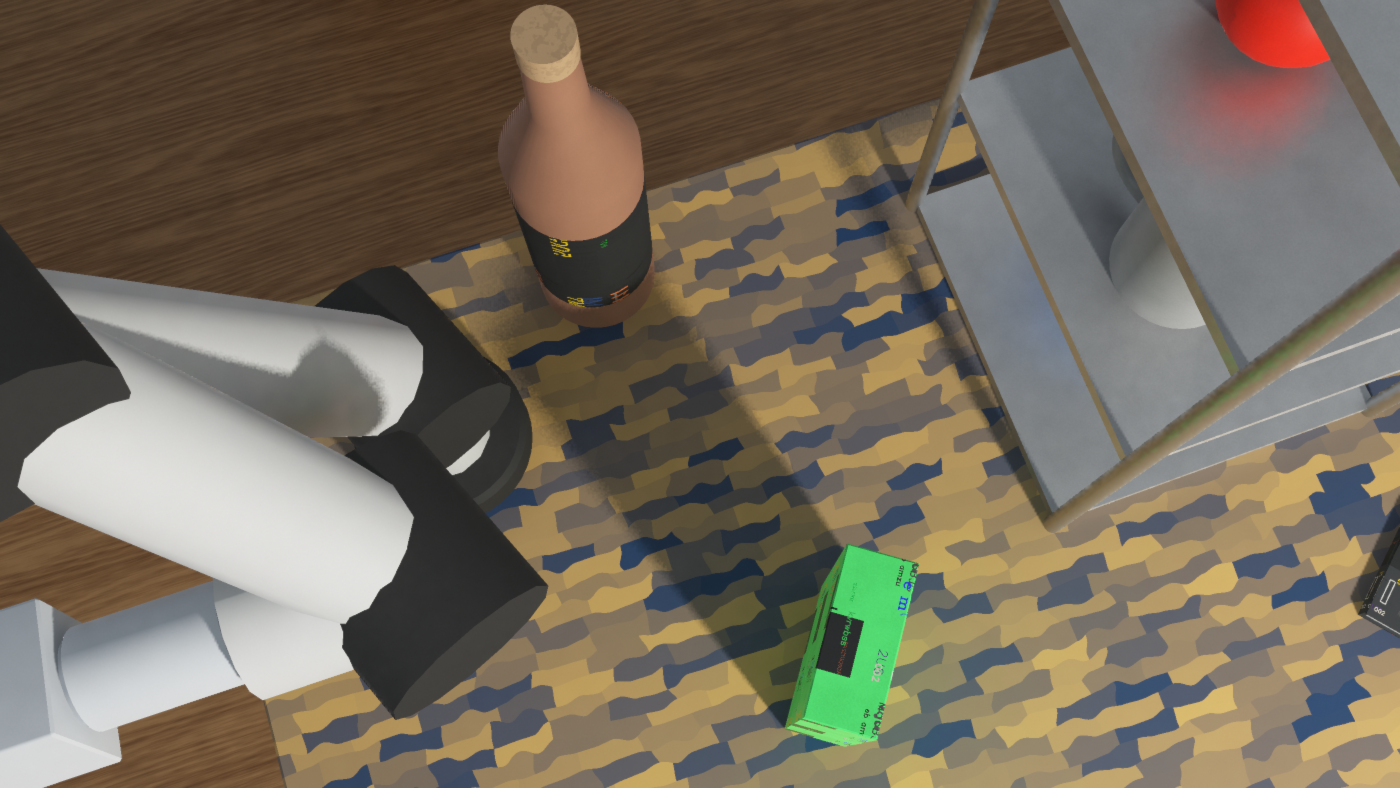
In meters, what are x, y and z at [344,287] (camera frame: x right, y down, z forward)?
(-0.183, -0.055, 0.696)

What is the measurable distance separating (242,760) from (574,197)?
1.050m

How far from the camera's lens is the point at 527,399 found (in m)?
0.873

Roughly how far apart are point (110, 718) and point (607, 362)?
0.407m

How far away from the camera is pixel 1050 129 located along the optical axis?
2.435 feet

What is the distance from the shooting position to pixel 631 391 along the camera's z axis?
2.866 ft

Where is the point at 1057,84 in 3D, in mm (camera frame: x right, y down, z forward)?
(198, -172, 750)

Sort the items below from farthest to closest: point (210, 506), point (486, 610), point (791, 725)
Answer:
1. point (791, 725)
2. point (486, 610)
3. point (210, 506)

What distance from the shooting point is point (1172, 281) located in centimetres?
66.2

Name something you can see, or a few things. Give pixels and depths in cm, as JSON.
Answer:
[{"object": "box", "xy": [852, 647], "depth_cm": 66.6}]

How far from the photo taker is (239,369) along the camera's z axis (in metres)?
0.538

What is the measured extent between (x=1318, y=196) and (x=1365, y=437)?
0.359 m

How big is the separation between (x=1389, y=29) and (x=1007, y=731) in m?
0.512

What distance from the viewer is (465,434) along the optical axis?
2.392ft

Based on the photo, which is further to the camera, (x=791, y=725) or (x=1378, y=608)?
(x=1378, y=608)

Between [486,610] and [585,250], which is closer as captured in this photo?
[486,610]

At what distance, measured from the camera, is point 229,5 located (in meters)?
1.759

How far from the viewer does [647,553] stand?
84.5 centimetres
